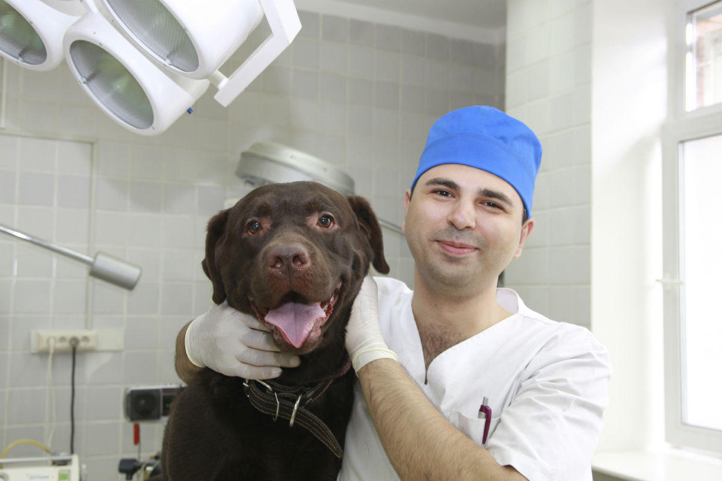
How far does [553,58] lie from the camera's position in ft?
9.18

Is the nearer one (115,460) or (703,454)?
(703,454)

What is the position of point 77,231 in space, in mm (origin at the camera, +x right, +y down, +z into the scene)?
(-1376, -44, 3111)

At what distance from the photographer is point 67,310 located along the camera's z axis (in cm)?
306

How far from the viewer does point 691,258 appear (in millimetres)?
2625

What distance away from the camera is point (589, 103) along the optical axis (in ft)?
8.43

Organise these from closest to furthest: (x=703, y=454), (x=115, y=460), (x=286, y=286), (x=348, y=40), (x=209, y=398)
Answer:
1. (x=286, y=286)
2. (x=209, y=398)
3. (x=703, y=454)
4. (x=115, y=460)
5. (x=348, y=40)

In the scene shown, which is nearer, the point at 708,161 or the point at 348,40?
the point at 708,161

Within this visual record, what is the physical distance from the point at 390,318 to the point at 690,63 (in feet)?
6.53

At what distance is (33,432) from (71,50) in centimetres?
227

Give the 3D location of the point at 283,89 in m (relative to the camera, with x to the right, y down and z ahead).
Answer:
(-0.42, -0.83, 3.52)

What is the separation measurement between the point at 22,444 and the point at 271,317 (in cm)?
231

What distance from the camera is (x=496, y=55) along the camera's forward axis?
4.03 m

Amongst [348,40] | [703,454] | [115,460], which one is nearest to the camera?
[703,454]

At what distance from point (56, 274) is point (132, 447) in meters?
0.90

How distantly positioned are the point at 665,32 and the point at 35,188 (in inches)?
116

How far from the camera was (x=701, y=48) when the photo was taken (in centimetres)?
272

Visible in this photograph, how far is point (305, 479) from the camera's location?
1.33 metres

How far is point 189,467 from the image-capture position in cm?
133

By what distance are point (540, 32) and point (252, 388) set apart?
2250 mm

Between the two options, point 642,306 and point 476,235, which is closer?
point 476,235

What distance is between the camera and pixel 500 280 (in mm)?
3135

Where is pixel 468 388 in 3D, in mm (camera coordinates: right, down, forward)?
(222, 306, 1327)
